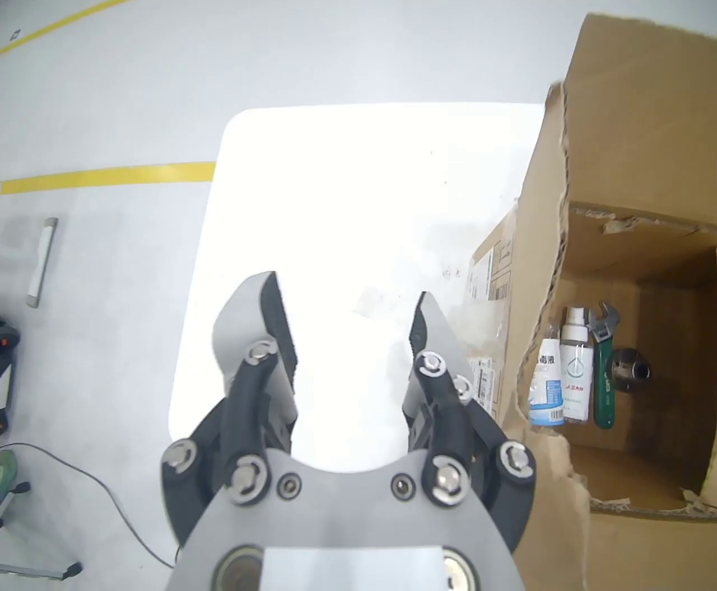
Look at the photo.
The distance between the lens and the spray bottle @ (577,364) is 29.6 cm.
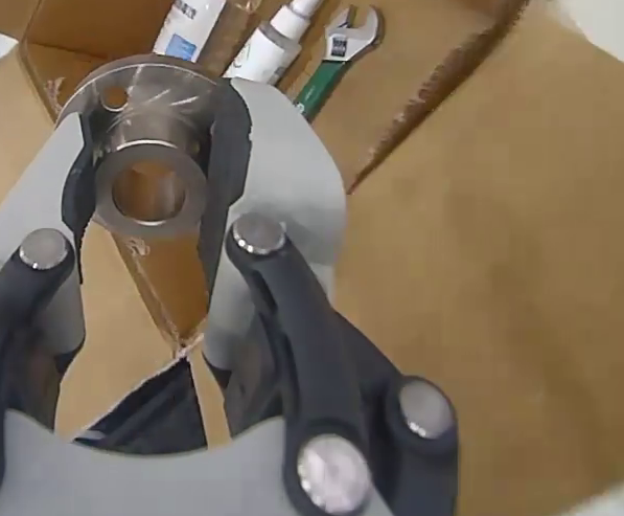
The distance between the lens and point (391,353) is 19.5 cm.
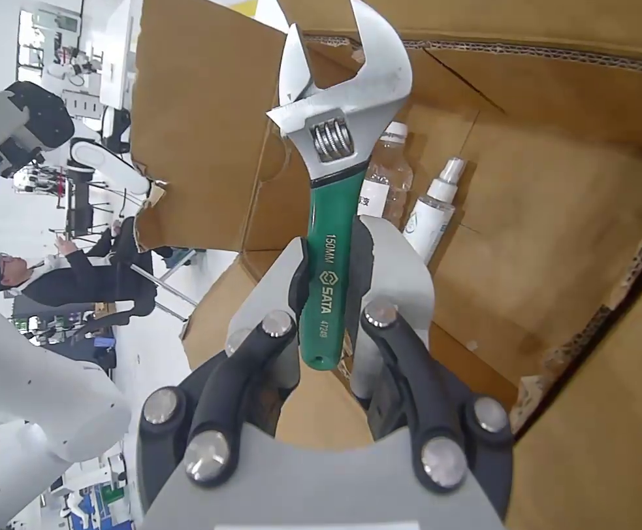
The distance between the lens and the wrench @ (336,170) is 9.8 cm.
